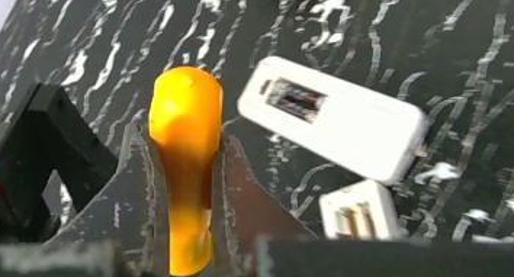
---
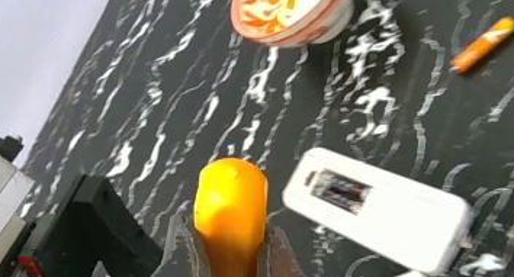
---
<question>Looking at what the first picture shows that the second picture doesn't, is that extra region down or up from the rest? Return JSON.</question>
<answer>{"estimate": "down"}</answer>
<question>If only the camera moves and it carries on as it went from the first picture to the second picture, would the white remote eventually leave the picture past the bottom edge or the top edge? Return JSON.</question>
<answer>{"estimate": "the bottom edge"}</answer>
